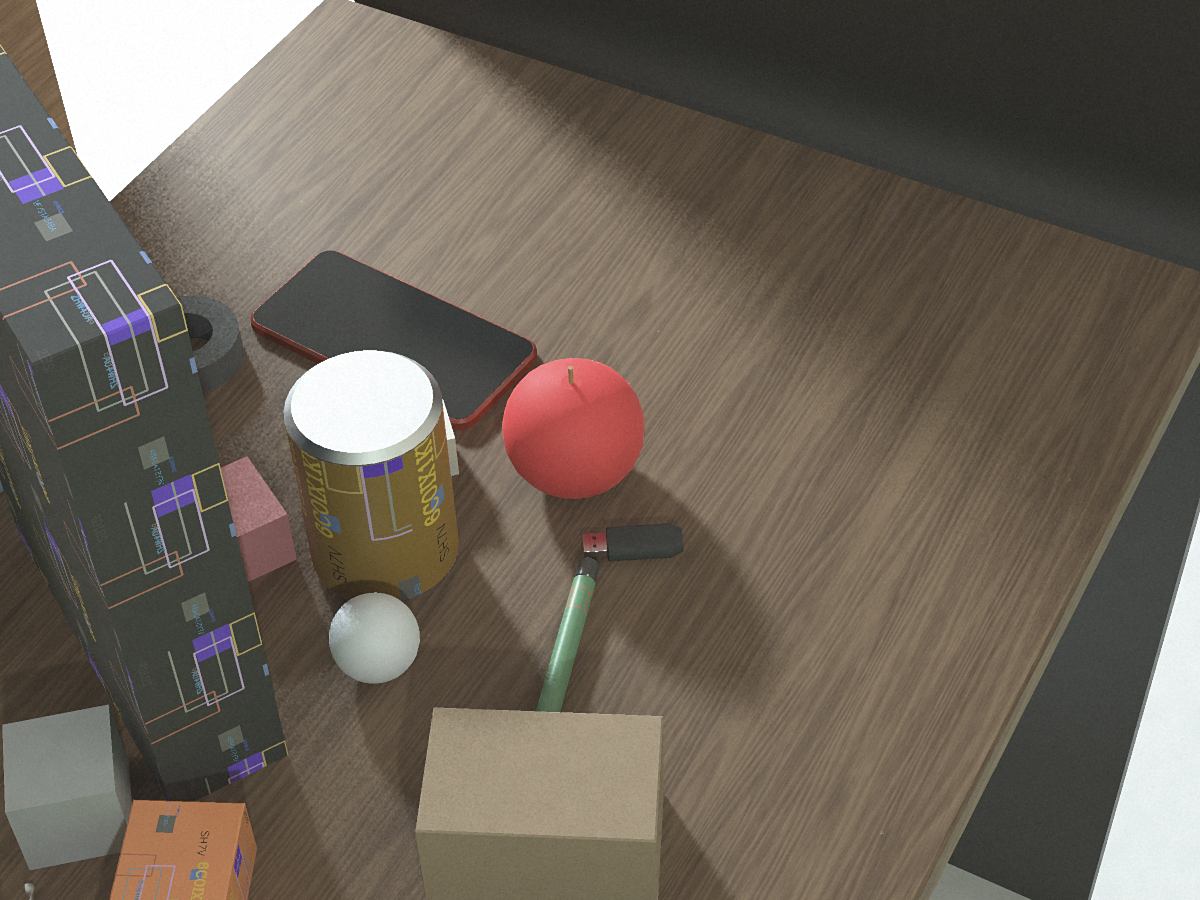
Prompt: Is it the case that the phone at 397,322 lies farther from the camera than the can at 373,474?
Response: Yes.

Prompt: I'm wondering how far the can at 373,474 is from the block at 66,786.
Response: 192mm.

Prompt: Less than 400mm from the camera: is that where the block at 66,786 is?
Response: No.

Prompt: i need the depth for the point at 422,453
Response: 966mm.

Prompt: the point at 494,141 further from lens than the point at 1150,706
Response: No.

